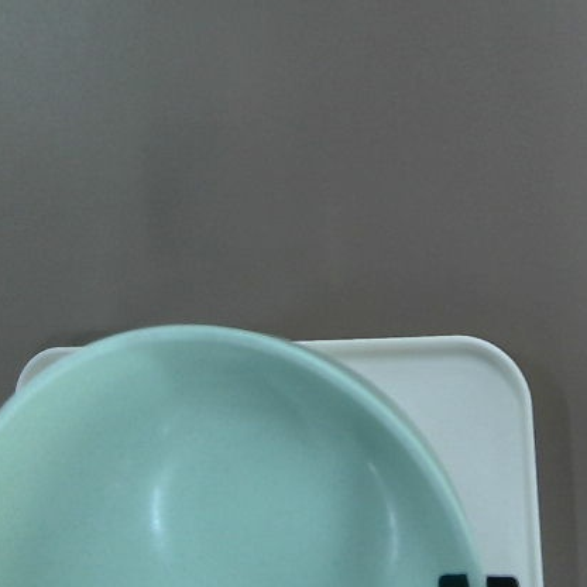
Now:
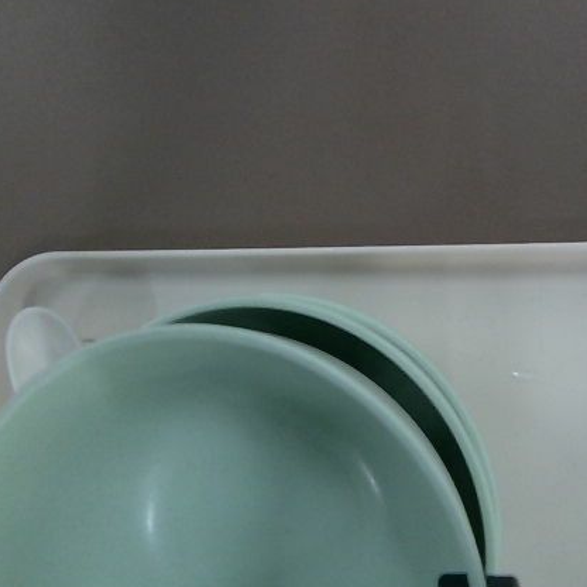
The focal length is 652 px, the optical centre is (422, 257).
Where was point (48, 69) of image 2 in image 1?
[52, 220]
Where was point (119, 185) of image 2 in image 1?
[98, 299]
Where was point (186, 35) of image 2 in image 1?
[138, 195]
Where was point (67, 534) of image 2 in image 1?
[50, 537]
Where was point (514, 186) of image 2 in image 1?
[350, 297]
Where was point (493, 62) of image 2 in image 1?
[334, 211]
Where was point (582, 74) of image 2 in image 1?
[391, 217]
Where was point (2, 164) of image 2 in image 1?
[25, 285]
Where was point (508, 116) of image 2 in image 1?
[345, 248]
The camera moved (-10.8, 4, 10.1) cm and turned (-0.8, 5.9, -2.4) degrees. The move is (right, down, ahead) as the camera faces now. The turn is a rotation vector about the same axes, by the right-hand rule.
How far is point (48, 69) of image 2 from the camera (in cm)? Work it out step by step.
Same point in image 1: (52, 220)
Lens distortion: small
Corrected for the turn = (52, 220) rotated by (0.8, -5.9, 2.4) degrees = (-41, 190)
Shift in y = 190 - 69 = 121 px
Pixels from centre = 190 - 257 = -67 px
Depth = (focal length × move down - pixels from centre × move ahead) / shift = (652 × 4 - (-67) × 10.1) / 121 = (2608 - (-676.7)) / 121 = 3284.7 / 121 = 27.1 cm
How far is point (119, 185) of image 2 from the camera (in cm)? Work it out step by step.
Same point in image 1: (98, 299)
Lens distortion: small
Corrected for the turn = (98, 299) rotated by (0.8, -5.9, 2.4) degrees = (8, 276)
Shift in x = 8 - 119 = -111 px
Pixels from centre = 8 - 422 = -414 px
Depth = (focal length × move right - pixels from centre × move ahead) / shift = (652 × (-10.8) - (-414) × 10.1) / (-111) = (-7041.6 - (-4181.4)) / (-111) = -2860.2 / (-111) = 25.8 cm
